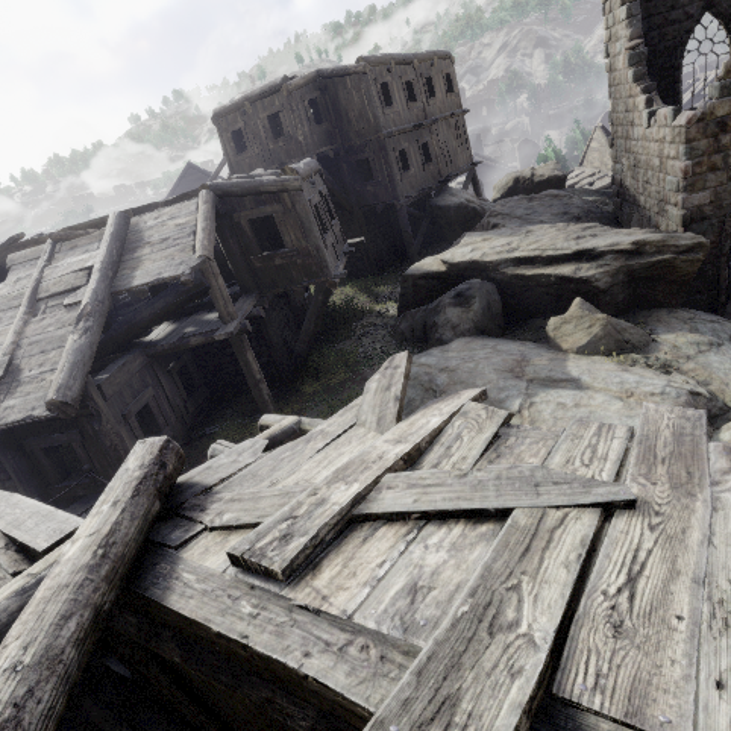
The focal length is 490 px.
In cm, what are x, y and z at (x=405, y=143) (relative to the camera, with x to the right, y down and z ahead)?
(184, -1010, 2233)

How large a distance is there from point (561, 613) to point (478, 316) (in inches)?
452

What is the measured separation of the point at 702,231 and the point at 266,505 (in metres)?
14.8

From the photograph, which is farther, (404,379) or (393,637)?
(404,379)

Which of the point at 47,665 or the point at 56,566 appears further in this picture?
the point at 56,566

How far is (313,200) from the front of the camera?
13788mm

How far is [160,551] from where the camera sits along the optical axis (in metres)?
3.45

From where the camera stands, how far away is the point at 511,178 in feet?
101

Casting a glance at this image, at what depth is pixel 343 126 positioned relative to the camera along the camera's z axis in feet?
71.0

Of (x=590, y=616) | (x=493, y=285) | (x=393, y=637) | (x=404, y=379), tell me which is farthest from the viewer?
(x=493, y=285)

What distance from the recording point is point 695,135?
12470 mm

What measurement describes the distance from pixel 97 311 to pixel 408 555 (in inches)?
399

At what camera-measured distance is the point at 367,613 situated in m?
2.53

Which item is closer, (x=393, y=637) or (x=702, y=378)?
(x=393, y=637)

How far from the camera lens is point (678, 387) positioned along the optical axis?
881cm

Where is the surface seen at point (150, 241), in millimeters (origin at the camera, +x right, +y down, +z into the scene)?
(-5299, -3051, 12118)

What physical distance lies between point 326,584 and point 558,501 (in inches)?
60.2

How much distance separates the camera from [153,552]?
3450 millimetres

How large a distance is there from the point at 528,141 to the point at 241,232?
6290 centimetres

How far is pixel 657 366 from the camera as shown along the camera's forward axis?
33.3 ft

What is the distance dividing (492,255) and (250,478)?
11869mm

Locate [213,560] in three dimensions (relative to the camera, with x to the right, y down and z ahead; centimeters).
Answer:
(-102, 130, 322)

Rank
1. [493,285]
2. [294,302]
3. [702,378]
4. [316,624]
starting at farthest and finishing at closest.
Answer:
[294,302], [493,285], [702,378], [316,624]
